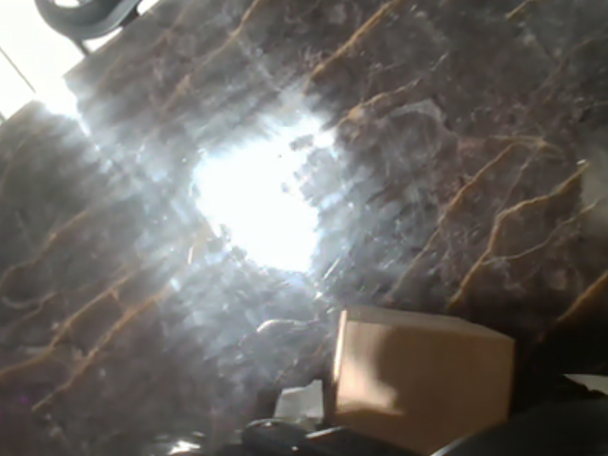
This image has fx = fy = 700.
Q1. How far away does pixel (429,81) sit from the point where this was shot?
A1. Roughly 0.299 metres

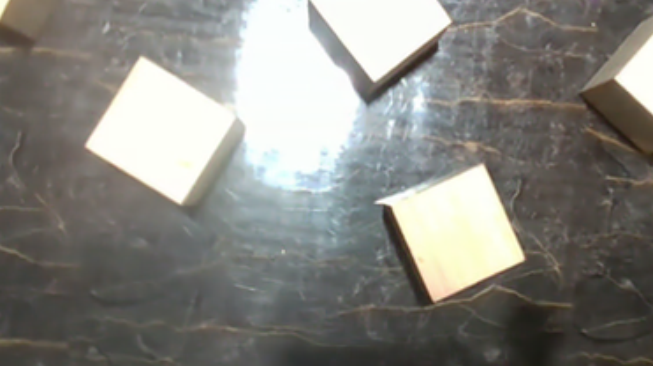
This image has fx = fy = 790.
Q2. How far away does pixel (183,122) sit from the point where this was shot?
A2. Roughly 0.367 metres

